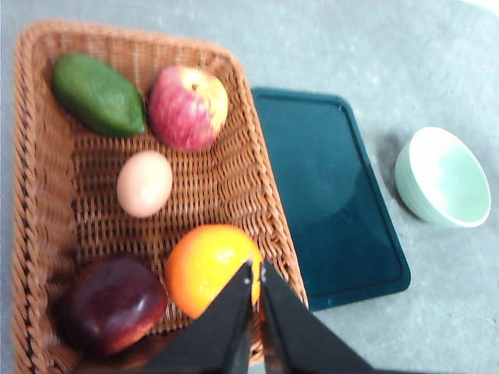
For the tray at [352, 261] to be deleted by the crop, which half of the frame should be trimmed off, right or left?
right
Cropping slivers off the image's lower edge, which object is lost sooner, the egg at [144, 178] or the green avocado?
the egg
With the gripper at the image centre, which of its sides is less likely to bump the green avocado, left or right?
right
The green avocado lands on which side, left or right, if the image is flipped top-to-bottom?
left
